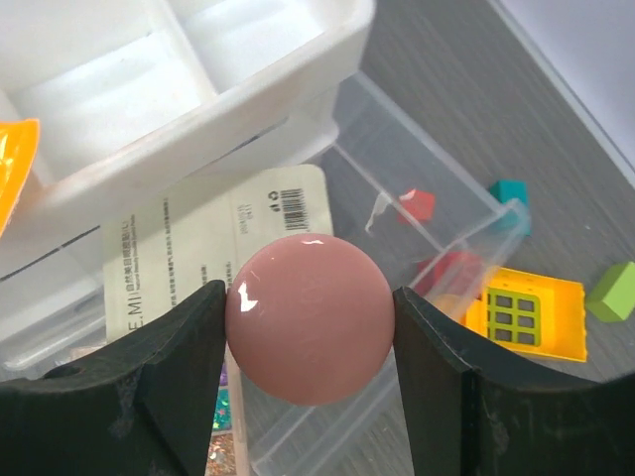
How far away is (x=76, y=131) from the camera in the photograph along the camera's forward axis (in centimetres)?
15.9

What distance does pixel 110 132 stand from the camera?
0.160 meters

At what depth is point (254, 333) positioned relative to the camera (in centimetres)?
12.9

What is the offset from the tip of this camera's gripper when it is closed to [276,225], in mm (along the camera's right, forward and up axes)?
(-18, 67, 26)

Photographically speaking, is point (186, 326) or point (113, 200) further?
point (113, 200)

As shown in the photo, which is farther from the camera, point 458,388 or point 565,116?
point 565,116

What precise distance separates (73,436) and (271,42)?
0.165m

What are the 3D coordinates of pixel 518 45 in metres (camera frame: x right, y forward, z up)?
(0.214, 0.456, 0.206)

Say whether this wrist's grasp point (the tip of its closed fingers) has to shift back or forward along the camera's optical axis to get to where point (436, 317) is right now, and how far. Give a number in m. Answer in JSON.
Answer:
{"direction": "back", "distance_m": 0.041}

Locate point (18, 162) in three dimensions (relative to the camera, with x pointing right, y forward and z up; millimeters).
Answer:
(-81, 115, 20)

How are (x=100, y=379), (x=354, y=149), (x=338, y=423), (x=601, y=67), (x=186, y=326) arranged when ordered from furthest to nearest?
1. (x=601, y=67)
2. (x=354, y=149)
3. (x=338, y=423)
4. (x=186, y=326)
5. (x=100, y=379)

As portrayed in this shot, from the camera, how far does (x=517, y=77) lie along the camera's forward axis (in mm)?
443

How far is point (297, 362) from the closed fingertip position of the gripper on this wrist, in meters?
0.027

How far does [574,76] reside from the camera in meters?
0.454

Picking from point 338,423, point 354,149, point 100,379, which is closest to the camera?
point 100,379

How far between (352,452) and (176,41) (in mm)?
302

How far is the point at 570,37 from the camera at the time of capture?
442 millimetres

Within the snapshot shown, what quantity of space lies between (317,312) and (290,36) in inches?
4.72

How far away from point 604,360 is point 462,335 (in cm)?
35.9

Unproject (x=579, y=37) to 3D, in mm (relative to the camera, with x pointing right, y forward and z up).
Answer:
(266, 433, 204)

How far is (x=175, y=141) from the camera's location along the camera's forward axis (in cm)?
14.4

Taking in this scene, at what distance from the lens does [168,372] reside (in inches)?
3.24

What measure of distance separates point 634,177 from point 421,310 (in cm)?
44.4

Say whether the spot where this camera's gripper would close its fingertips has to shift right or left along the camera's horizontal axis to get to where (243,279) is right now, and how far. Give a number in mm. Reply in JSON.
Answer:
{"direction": "left", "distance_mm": 20}

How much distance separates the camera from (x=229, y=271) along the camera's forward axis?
8.20 inches

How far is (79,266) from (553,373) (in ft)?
0.656
